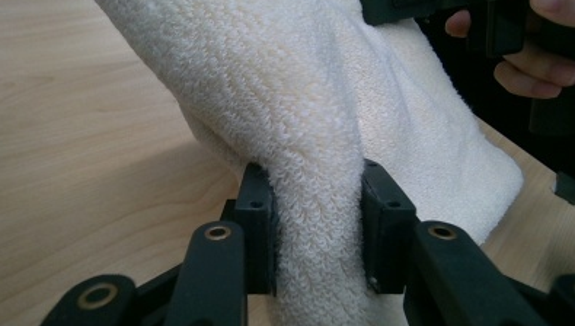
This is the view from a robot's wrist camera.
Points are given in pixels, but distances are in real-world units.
Straight-line distance, the spot at pixel column 76, row 51 to the spot at pixel column 56, row 25: 0.046 m.
Of the spot at pixel column 255, row 306 and the spot at pixel column 251, row 210, nearest the camera position is the spot at pixel column 251, row 210.
Comparing the spot at pixel column 56, row 25 with the spot at pixel column 335, row 152, the object at greater depth is the spot at pixel column 56, row 25.
The direct distance between the spot at pixel column 297, row 76 and the spot at pixel column 205, row 179 works out to 0.154 m.
